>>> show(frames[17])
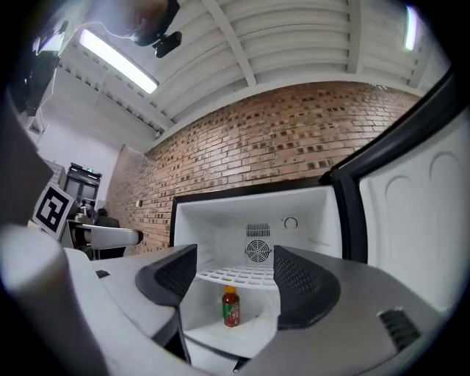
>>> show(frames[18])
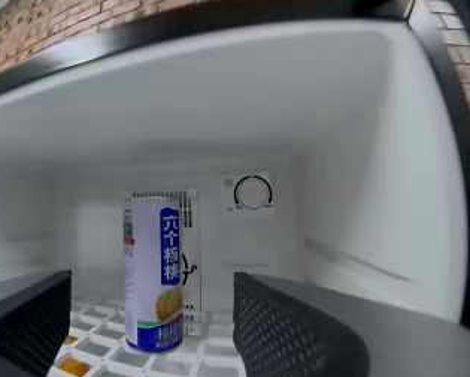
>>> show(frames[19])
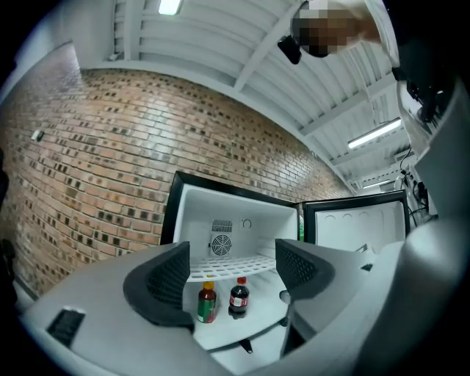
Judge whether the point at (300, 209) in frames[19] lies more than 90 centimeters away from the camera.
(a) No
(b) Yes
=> a
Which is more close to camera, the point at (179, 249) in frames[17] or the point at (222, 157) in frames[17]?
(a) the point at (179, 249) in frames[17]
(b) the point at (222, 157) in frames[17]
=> a
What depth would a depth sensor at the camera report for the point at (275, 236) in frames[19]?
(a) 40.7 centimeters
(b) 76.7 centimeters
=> a
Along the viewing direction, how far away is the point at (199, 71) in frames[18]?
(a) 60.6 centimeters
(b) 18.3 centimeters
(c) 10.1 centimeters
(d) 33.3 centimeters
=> c
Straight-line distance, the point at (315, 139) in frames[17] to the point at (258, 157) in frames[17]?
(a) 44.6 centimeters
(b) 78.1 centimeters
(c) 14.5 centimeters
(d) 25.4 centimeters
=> a
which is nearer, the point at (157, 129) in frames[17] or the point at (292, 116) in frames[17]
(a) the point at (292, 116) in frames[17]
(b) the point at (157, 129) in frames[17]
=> a
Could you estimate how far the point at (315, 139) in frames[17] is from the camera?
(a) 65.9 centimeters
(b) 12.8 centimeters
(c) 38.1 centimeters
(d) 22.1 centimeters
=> a
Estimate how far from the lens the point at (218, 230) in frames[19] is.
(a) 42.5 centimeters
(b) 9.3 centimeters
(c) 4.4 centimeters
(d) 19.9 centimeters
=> a
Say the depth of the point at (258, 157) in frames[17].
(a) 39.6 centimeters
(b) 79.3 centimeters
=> b
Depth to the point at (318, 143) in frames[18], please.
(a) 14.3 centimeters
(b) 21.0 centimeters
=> b
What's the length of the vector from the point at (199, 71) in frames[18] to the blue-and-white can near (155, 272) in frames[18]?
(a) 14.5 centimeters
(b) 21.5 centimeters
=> a
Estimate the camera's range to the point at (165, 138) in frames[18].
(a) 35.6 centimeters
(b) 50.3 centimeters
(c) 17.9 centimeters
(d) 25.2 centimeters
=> c
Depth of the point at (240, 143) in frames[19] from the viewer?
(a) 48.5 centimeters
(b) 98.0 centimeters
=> b
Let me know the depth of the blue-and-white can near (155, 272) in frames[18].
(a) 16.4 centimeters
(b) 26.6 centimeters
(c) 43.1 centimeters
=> a
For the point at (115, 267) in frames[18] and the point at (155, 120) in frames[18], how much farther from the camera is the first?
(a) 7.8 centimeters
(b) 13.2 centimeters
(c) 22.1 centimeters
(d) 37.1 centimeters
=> b
